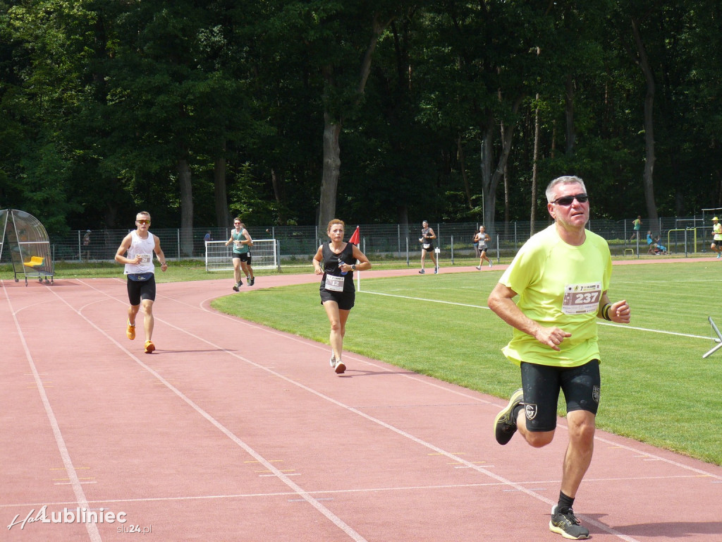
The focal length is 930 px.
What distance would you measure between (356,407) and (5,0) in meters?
57.2

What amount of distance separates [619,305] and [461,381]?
5653 millimetres

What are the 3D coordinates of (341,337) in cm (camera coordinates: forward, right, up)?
(1186, -25, -85)

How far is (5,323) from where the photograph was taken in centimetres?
1864

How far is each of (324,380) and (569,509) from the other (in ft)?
20.3

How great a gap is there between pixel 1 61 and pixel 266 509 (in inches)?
2330

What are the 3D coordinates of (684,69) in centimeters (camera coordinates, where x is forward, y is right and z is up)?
(6556, 2275, 1413)

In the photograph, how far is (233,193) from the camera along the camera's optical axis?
62531 millimetres

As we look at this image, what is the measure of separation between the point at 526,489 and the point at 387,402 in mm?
3512

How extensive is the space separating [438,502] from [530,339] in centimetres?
132

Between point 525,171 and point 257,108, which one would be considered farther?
point 525,171

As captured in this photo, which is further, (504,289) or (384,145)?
(384,145)

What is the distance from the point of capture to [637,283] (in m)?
28.0

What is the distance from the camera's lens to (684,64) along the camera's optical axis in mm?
65438

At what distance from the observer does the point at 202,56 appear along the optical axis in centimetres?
5184

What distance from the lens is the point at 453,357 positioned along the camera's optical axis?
1280cm

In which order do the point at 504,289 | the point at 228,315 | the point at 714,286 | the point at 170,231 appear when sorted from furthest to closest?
the point at 170,231 → the point at 714,286 → the point at 228,315 → the point at 504,289

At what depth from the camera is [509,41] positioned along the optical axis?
179 ft

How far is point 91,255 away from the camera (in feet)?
152

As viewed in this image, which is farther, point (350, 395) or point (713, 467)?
point (350, 395)

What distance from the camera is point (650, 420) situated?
841 cm

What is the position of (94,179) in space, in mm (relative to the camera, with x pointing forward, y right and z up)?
(54719, -15639, 5351)

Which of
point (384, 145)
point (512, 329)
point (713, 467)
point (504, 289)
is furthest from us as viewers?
point (384, 145)
